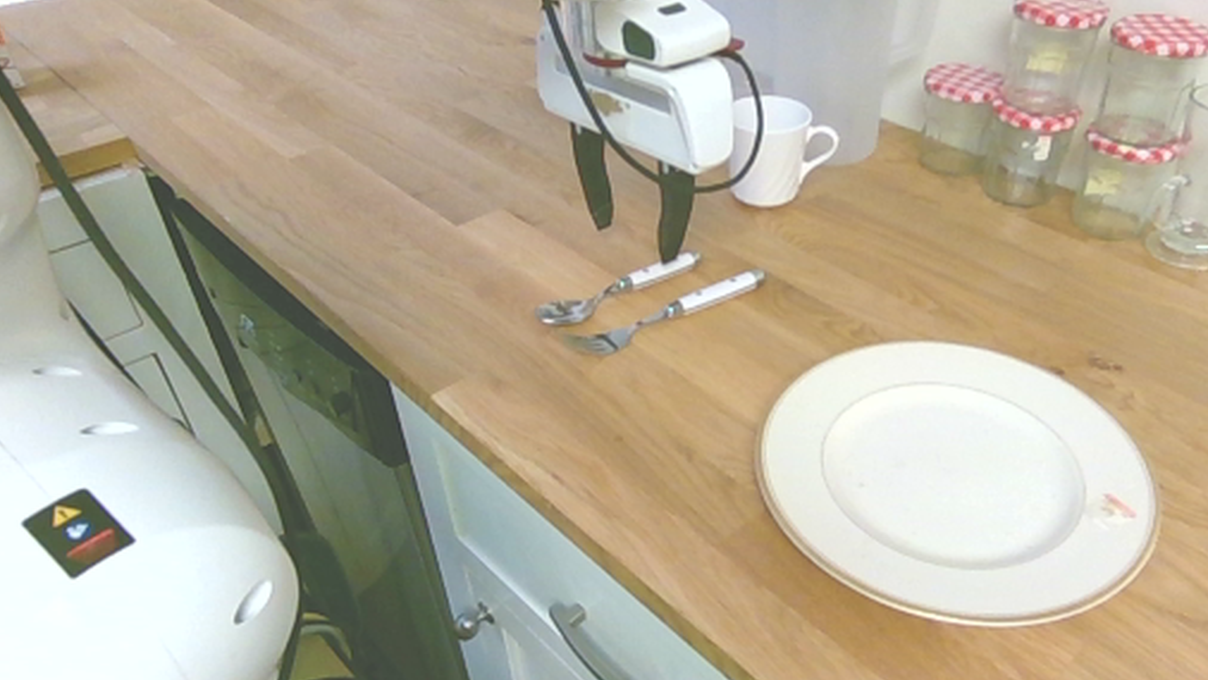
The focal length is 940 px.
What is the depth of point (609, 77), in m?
0.71
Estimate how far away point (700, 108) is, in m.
0.66
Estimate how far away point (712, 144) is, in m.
0.67
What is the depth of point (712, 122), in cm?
66.7
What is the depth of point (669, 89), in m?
0.65
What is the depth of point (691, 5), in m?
0.66
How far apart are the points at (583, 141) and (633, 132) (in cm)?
8.4
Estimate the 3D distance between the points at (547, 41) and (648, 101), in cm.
11.9
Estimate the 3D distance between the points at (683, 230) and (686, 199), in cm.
3.0
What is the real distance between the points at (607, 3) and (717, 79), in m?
0.09
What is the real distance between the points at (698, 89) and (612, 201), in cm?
19.2
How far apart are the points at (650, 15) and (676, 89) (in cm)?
5.4
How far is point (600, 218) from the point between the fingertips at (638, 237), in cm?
4.2
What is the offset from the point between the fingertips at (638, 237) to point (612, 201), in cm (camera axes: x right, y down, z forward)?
-2.4, -3.3, 1.6
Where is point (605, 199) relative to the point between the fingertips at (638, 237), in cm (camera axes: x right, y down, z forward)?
-3.0, -3.4, 0.9
